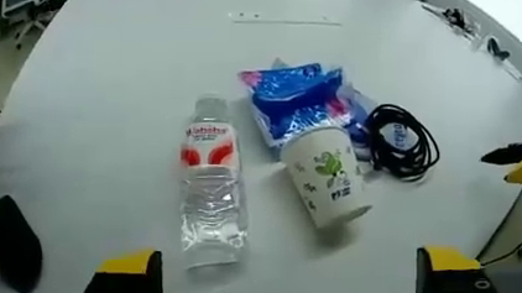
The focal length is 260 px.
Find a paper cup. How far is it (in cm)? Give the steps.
Pixel: (319, 158)
Opposite edges: (297, 191), (357, 161)
Span in the image = sqrt((357 - 297)^2 + (191 - 161)^2) = 67 px
Actual span ≈ 6.0 cm
Depth = focal length * actual span / span in the image = 260 * 6.0 / 67 = 23.3 cm
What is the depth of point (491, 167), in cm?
38.1
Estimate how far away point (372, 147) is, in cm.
30.7
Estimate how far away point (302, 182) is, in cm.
22.8
